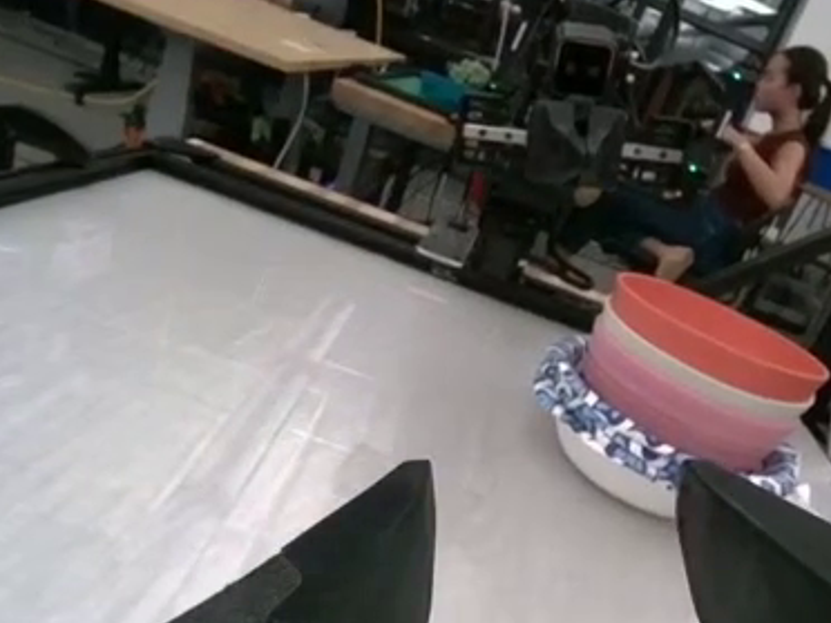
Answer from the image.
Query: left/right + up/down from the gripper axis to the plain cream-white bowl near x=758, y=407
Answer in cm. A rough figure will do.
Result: Right by 15 centimetres and down by 11 centimetres.
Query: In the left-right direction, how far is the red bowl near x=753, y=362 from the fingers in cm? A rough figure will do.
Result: Right by 15 centimetres.
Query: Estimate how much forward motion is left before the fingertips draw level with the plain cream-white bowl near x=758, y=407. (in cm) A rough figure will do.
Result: 31 centimetres.
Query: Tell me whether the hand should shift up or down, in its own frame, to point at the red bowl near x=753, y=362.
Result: Down.
